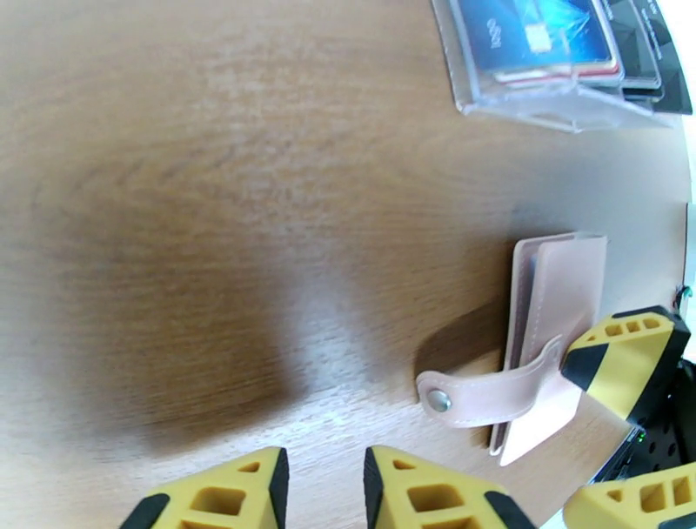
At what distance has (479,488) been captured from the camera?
0.202 ft

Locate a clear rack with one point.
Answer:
[556, 109]

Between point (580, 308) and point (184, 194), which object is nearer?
point (184, 194)

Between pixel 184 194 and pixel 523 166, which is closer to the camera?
pixel 184 194

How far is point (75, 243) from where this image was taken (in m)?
0.08

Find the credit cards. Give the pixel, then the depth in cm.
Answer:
(540,34), 8.8 cm

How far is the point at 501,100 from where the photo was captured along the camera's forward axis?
0.368ft

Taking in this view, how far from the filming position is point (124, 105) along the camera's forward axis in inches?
3.11

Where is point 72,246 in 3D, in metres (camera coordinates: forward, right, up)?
(0.080, -0.070, 0.007)

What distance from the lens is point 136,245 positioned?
87mm

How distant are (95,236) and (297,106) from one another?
67 millimetres

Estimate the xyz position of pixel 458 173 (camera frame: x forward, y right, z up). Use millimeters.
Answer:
(123, 45, 36)

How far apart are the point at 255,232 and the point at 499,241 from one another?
0.10 m

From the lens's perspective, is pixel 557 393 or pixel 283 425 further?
pixel 557 393

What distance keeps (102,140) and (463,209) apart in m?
0.12

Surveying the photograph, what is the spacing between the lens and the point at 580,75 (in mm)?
86

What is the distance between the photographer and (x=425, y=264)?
12.3 centimetres

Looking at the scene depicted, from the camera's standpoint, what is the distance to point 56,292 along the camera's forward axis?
0.259ft

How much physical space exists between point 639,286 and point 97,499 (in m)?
0.37
